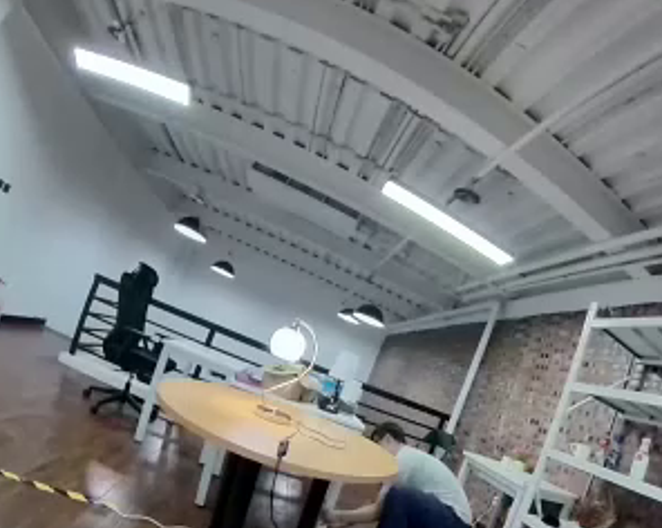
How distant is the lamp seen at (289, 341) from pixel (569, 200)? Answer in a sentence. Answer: The vector from pixel (569, 200) to the lamp seen at (289, 341) has a length of 195 cm.
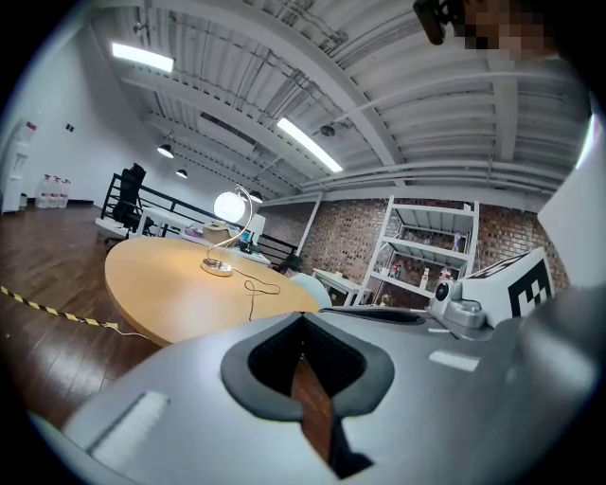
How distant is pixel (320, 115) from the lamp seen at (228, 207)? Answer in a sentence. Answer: The vector from the lamp seen at (228, 207) to pixel (320, 115) has a length of 225 cm.
